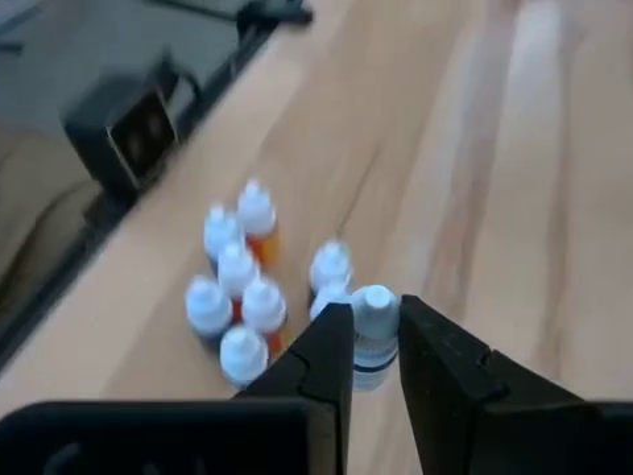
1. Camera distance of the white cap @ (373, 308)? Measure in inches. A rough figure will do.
about 4 inches
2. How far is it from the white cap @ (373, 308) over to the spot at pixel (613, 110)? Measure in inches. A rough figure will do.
about 12 inches
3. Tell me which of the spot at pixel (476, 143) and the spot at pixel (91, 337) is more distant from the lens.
the spot at pixel (476, 143)
